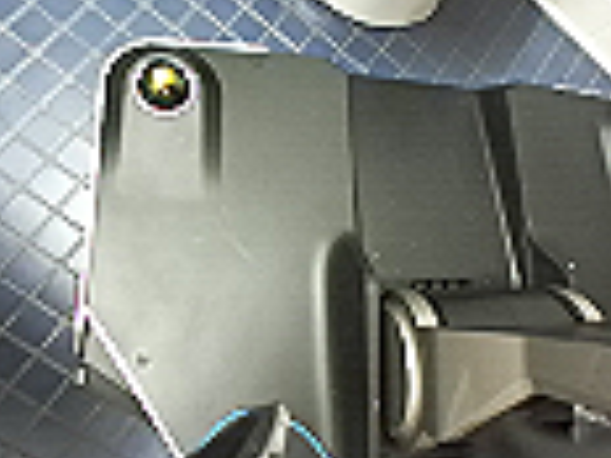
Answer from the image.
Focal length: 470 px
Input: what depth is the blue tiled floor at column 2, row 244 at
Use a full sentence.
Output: Looking through the camera, the blue tiled floor at column 2, row 244 is about 64.9 cm away.
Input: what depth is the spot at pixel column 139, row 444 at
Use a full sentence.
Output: Looking through the camera, the spot at pixel column 139, row 444 is about 64.6 cm away.
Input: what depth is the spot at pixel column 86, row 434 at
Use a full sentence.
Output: Looking through the camera, the spot at pixel column 86, row 434 is about 63.6 cm away.
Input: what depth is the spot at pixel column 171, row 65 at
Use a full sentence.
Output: Looking through the camera, the spot at pixel column 171, row 65 is about 43.2 cm away.
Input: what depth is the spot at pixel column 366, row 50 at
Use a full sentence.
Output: Looking through the camera, the spot at pixel column 366, row 50 is about 80.4 cm away.
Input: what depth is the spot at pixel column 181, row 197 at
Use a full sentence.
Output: Looking through the camera, the spot at pixel column 181, row 197 is about 42.0 cm away.
